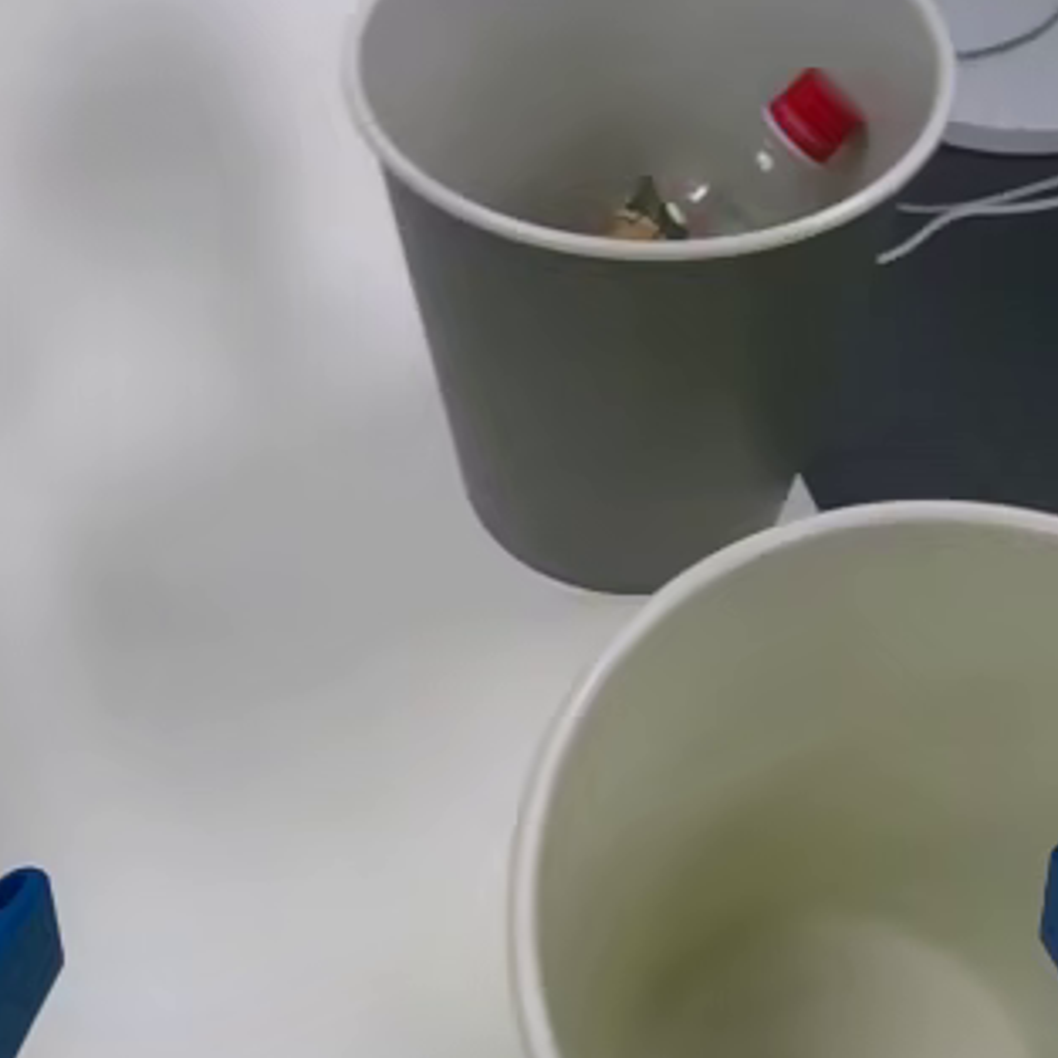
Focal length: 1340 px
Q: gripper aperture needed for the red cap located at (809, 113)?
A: 30 millimeters
